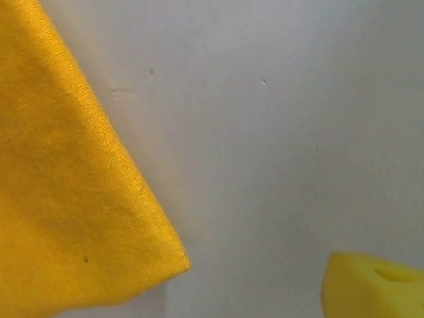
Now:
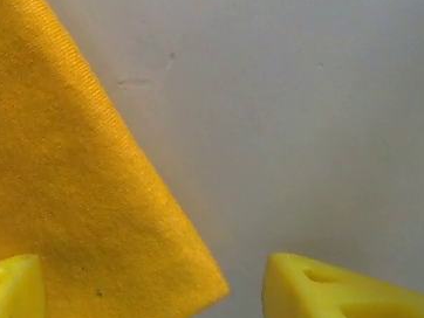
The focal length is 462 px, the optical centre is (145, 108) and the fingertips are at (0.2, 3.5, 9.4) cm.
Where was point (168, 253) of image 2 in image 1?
[139, 230]
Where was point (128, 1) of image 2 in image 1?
[118, 29]
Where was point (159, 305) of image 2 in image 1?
[131, 272]
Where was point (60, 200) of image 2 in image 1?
[59, 183]
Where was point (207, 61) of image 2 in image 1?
[178, 76]
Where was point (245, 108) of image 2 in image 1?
[206, 113]
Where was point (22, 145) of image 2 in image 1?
[33, 138]
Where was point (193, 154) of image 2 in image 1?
[166, 151]
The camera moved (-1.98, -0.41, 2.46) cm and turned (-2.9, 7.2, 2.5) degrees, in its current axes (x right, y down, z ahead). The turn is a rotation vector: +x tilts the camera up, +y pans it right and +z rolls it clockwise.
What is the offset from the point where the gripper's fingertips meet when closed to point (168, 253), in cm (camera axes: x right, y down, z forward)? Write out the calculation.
Match in image 1: (139, 230)
Lens distortion: small
With the camera's turn undone = (139, 230) rotated by (2.9, -7.2, -2.5) degrees = (86, 208)
Shift in x = 86 - 168 = -82 px
Pixels from centre = 86 - 145 = -59 px
Depth = (focal length * move right - pixels from centre * move ahead) / shift = (462 * (-1.98) - (-59) * 2.46) / (-82) = (-914.76 - (-145.14)) / (-82) = -769.62 / (-82) = 9.4 cm
Right of the camera = (x - centre x) * depth / focal length = (168 - 145) * 9.4 / 462 = 0.5 cm
Down from the camera = (y - centre y) * depth / focal length = (253 - 108) * 9.4 / 462 = 3.0 cm
Offset = (right, down, depth) - fingertips = (0.5, 3.0, 9.4) - (0.2, 3.5, 9.4) = (0.3, -0.5, 0.0) cm
Between the fingers? yes
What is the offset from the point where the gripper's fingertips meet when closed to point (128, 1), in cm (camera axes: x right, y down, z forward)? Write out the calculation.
Match in image 1: (118, 29)
Lens distortion: small
With the camera's turn undone = (118, 29) rotated by (2.9, -7.2, -2.5) degrees = (54, 6)
Shift in x = 54 - 128 = -74 px
Pixels from centre = 54 - 145 = -91 px
Depth = (focal length * move right - pixels from centre * move ahead) / shift = (462 * (-1.98) - (-91) * 2.46) / (-74) = (-914.76 - (-223.86)) / (-74) = -690.9 / (-74) = 9.3 cm
Right of the camera = (x - centre x) * depth / focal length = (128 - 145) * 9.3 / 462 = -0.3 cm
Down from the camera = (y - centre y) * depth / focal length = (1 - 108) * 9.3 / 462 = -2.2 cm
Offset = (right, down, depth) - fingertips = (-0.3, -2.2, 9.3) - (0.2, 3.5, 9.4) = (-0.5, -5.7, -0.1) cm
Between the fingers? no
